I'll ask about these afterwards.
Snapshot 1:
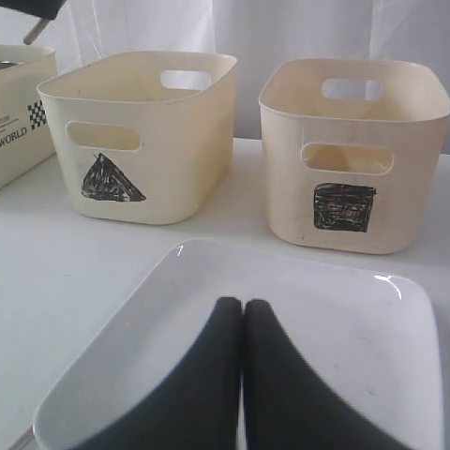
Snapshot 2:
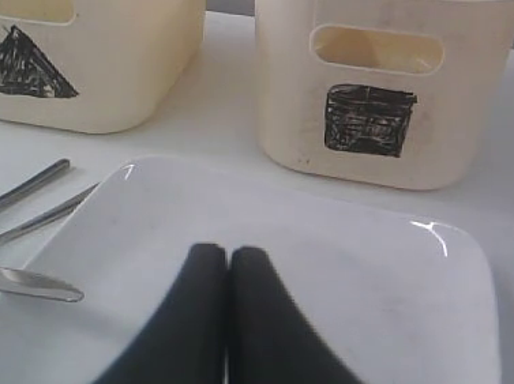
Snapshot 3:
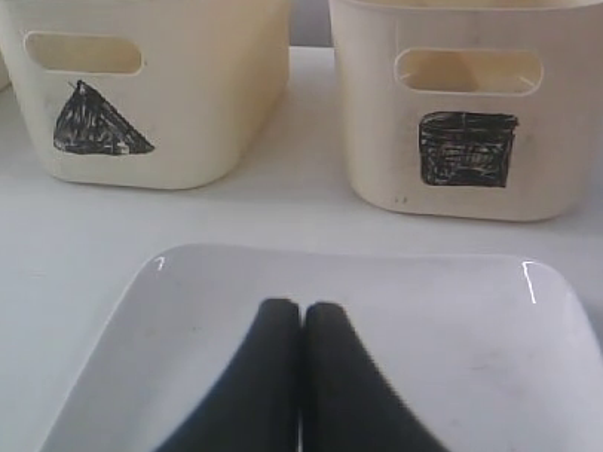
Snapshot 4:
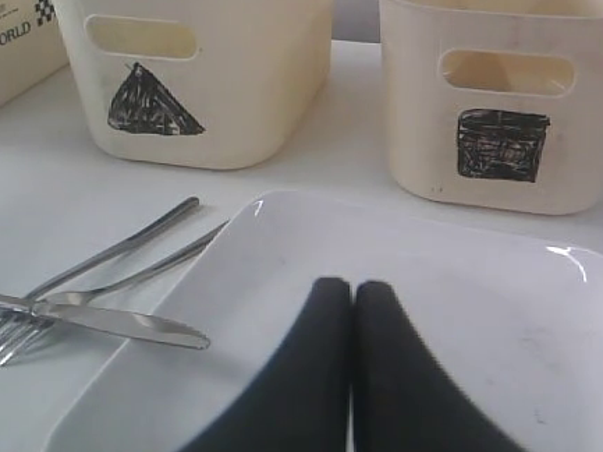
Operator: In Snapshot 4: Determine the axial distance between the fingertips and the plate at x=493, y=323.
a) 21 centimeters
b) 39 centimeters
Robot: a) 21 centimeters
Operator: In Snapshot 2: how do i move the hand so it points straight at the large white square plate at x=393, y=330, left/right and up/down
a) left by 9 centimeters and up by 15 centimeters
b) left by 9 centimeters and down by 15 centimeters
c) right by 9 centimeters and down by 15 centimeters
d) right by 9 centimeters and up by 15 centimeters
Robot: c) right by 9 centimeters and down by 15 centimeters
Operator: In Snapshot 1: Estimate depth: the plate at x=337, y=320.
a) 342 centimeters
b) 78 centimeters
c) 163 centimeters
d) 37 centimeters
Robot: d) 37 centimeters
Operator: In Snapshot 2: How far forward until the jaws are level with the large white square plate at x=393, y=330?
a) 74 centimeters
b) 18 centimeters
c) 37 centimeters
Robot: b) 18 centimeters
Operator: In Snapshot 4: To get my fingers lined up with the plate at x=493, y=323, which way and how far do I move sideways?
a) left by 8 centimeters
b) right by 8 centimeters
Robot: b) right by 8 centimeters
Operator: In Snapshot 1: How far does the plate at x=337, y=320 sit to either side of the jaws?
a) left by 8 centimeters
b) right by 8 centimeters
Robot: b) right by 8 centimeters
